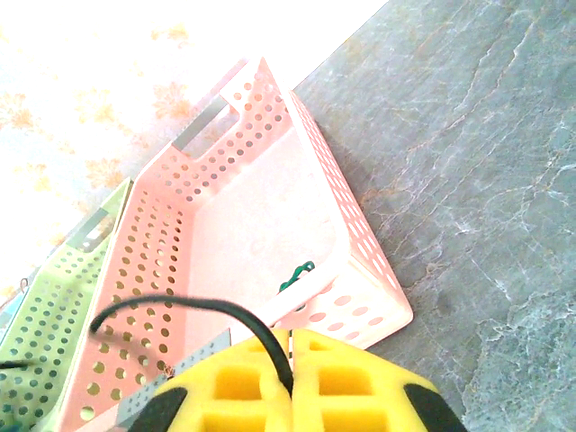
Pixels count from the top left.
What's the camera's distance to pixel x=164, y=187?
41.3 cm.

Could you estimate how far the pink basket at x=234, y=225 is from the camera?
36.1 cm.

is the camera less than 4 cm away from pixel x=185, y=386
Nope.

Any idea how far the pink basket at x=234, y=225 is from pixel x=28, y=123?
30.1 cm.

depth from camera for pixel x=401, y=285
20.3 cm.

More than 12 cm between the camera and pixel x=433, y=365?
Yep.

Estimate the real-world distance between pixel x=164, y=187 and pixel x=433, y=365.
34.4 cm.

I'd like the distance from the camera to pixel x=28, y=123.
43.0 cm.

